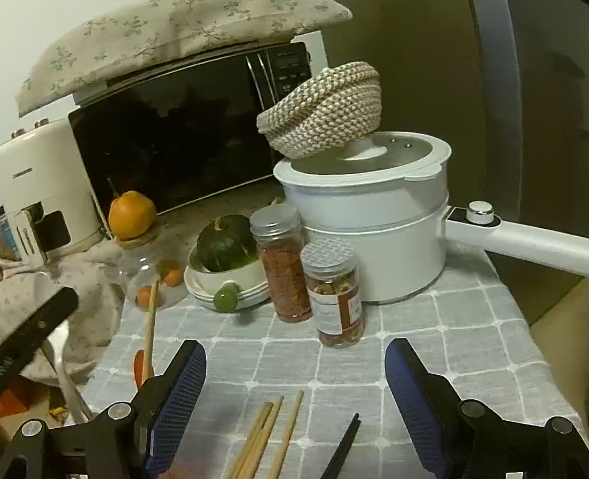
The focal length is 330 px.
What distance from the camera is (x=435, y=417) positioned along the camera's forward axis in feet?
0.233

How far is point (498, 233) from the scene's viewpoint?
31.9cm

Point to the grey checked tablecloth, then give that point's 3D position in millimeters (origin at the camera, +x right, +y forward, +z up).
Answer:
(455, 339), at (182, 328, -110)

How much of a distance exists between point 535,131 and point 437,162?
0.230 meters

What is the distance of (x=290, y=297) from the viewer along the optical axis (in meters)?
0.404

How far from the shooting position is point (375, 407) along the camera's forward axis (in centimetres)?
28.3

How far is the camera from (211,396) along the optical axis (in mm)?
332

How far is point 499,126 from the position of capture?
16.12 inches

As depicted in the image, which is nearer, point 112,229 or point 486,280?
point 486,280

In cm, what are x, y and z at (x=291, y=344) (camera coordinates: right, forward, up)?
(-0.4, 38.7, -12.8)

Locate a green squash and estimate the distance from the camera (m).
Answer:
(225, 252), 0.452 m

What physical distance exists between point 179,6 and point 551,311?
1.060m

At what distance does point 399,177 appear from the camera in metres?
0.314

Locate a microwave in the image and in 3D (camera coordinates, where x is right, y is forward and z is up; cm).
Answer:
[183,134], at (-19.1, 52.5, 18.2)

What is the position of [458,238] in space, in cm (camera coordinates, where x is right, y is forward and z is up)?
(19.4, 35.5, 0.4)

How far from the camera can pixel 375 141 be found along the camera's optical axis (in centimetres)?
42.9

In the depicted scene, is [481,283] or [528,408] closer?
[528,408]

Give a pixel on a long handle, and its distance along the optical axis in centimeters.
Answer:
(540, 244), 28.5 centimeters

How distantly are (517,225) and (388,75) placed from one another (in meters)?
0.460

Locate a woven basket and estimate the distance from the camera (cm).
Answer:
(322, 113), 35.2 cm

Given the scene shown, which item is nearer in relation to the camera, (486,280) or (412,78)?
(486,280)

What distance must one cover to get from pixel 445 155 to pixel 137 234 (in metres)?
0.438
